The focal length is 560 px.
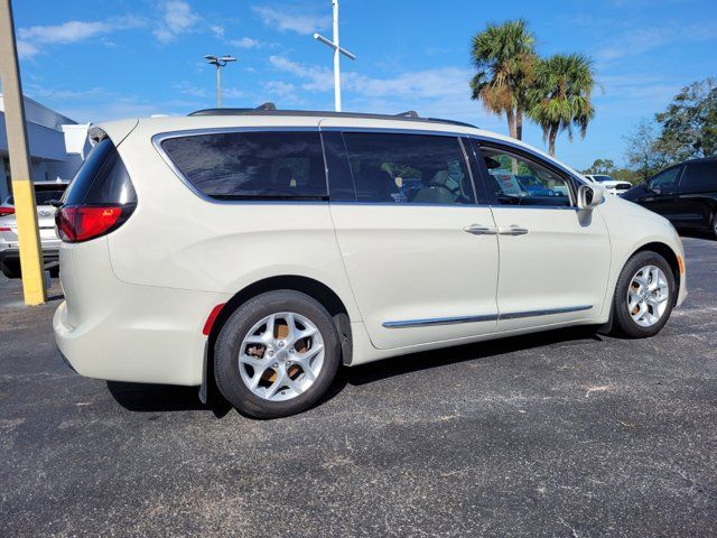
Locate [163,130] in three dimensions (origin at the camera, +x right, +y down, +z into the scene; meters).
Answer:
(-1.10, -0.78, 3.13)

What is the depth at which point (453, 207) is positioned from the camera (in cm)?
377

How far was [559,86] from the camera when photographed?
2734 cm

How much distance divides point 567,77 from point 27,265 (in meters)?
26.7

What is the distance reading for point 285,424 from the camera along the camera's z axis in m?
3.21

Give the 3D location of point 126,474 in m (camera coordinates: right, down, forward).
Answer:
(-1.11, 0.99, 2.67)

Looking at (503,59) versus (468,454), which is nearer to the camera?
(468,454)

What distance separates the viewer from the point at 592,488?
2.48 m

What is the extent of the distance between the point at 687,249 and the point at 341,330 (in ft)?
31.9

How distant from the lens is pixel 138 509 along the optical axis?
238 centimetres

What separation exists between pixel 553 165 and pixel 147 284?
3.14 meters

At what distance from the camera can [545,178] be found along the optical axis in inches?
177

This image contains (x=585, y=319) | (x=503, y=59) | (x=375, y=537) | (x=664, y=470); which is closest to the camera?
(x=375, y=537)

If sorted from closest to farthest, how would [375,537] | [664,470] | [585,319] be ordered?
[375,537], [664,470], [585,319]

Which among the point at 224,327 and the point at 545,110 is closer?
the point at 224,327

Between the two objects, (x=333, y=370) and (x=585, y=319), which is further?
(x=585, y=319)

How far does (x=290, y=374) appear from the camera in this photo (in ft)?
10.9

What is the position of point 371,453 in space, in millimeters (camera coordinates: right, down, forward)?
(66, 938, 2838)

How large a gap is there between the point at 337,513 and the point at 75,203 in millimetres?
2136

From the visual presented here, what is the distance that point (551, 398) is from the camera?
3498mm

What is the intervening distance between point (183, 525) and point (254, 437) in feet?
2.62

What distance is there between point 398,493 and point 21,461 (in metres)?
1.92

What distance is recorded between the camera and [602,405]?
3379mm
